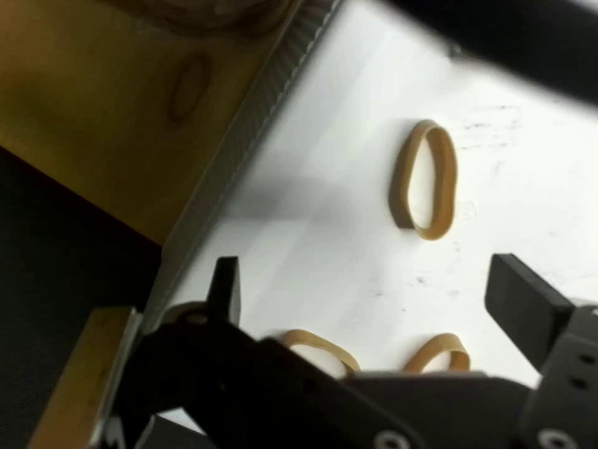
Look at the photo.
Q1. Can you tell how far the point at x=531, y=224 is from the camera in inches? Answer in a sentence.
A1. It's about 9.0 inches away.

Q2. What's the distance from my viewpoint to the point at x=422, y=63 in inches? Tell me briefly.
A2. Estimated at 7.6 inches.

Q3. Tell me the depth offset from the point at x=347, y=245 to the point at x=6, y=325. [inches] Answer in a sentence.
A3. The gap is 2.5 inches.

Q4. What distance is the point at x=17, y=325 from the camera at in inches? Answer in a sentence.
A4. It's about 11.7 inches away.

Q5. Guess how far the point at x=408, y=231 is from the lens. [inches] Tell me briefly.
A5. About 9.0 inches.

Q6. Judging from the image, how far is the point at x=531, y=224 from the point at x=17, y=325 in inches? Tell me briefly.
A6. About 12.4 inches.

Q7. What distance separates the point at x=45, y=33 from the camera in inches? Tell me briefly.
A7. Roughly 12.9 inches.

